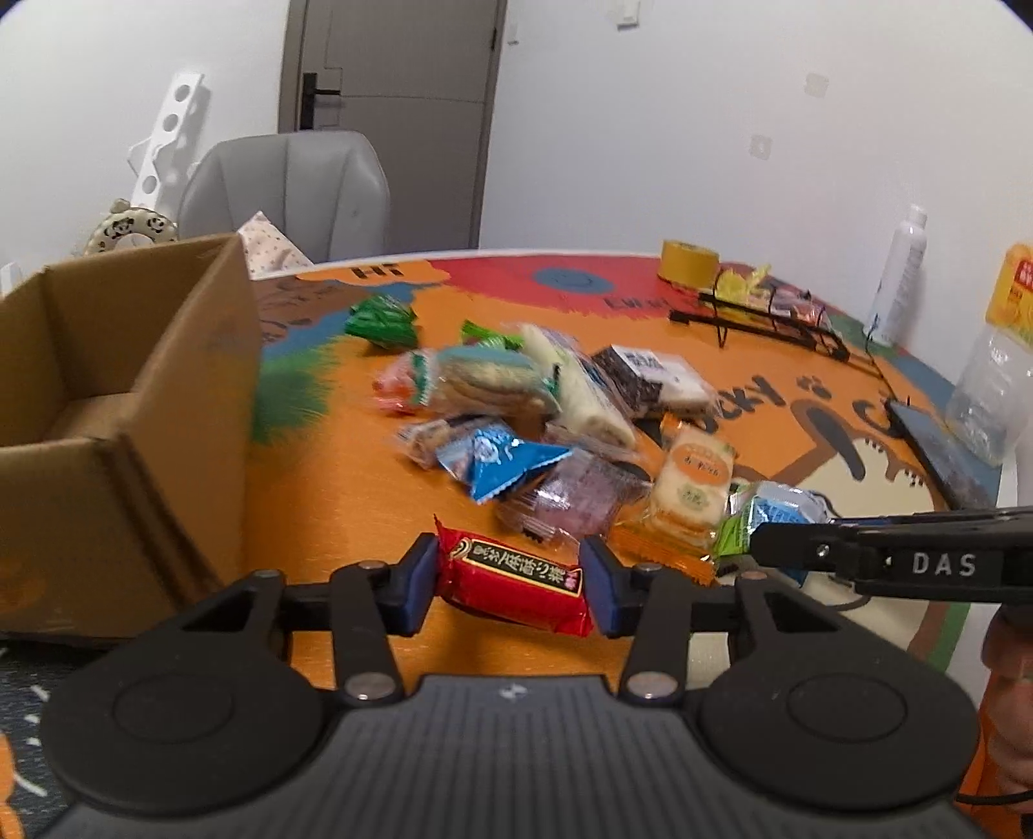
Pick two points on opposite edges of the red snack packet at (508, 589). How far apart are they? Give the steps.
True size ≈ 2.3 cm
Opposite edges: (499, 619), (522, 550)
Apparent size = √((522 - 499)² + (619 - 550)²) = 73 px
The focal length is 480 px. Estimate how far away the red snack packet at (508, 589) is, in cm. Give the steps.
Depth = focal length · true size / apparent size = 480 · 2.3 / 73 = 15.1 cm
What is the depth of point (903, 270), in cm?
49.8
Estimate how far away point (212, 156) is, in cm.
74.2
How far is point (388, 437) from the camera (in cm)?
25.2
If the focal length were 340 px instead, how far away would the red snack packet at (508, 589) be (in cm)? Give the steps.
Depth = focal length · true size / apparent size = 340 · 2.3 / 73 = 10.7 cm
